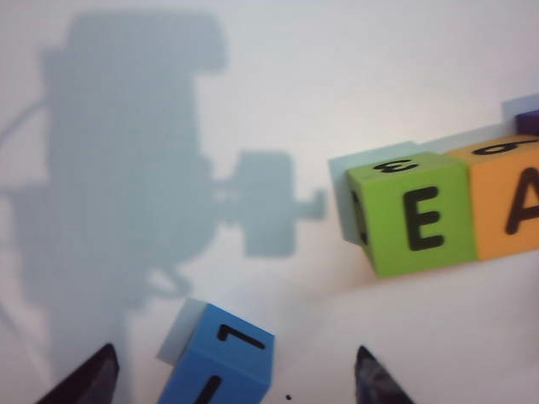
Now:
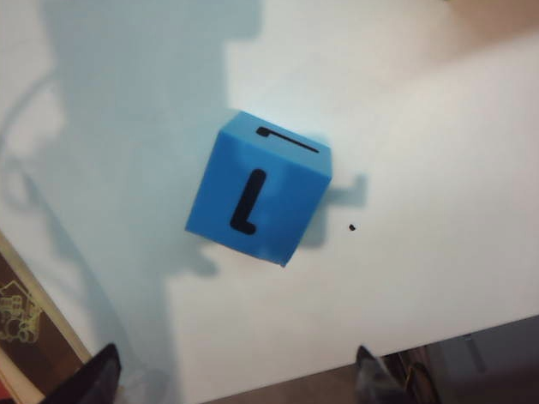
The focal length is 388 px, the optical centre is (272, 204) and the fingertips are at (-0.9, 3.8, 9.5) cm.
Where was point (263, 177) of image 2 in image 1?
[218, 382]
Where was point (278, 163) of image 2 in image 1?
[231, 373]
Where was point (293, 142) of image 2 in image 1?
[245, 340]
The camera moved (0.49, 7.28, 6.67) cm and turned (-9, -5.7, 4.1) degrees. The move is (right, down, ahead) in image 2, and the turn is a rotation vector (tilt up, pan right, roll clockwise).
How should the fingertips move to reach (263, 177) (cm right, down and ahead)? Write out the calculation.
Match in image 1: (218, 382)
Lens distortion: small
Without the rotation = (218, 382) rotated by (9, 5.7, -4.1) degrees = (269, 313)
Parallax in y = 313 − 177 = 136 px
Pixels from centre = 313 − 204 = 109 px
Depth = (focal length × move down − pixels from centre × move ahead) / parallax = (388 × 7.28 − 109 × 6.67) / 136 = (2824.64 − 727.03) / 136 = 2097.61 / 136 = 15.4 cm
Right of the camera = (x − centre x) × depth / focal length = (263 − 272) × 15.4 / 388 = -0.4 cm
Down from the camera = (y − centre y) × depth / focal length = (177 − 204) × 15.4 / 388 = -1.1 cm
From the fingertips = (right, down, depth) − fingertips = (-0.4, -1.1, 15.4) − (-0.9, 3.8, 9.5) = (0.5, -4.9, 5.9) cm
Is that point where the fingertips would close? no
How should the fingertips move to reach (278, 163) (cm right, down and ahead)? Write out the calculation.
Match in image 1: (231, 373)
Lens distortion: small
Without the rotation = (231, 373) rotated by (9, 5.7, -4.1) degrees = (280, 305)
Parallax in y = 305 − 163 = 142 px
Pixels from centre = 305 − 204 = 101 px
Depth = (focal length × move down − pixels from centre × move ahead) / parallax = (388 × 7.28 − 101 × 6.67) / 142 = (2824.64 − 673.67) / 142 = 2150.97 / 142 = 15.1 cm
Right of the camera = (x − centre x) × depth / focal length = (278 − 272) × 15.1 / 388 = 0.2 cm
Down from the camera = (y − centre y) × depth / focal length = (163 − 204) × 15.1 / 388 = -1.6 cm
From the fingertips = (right, down, depth) − fingertips = (0.2, -1.6, 15.1) − (-0.9, 3.8, 9.5) = (1.1, -5.4, 5.6) cm
Is that point where the fingertips would close? no
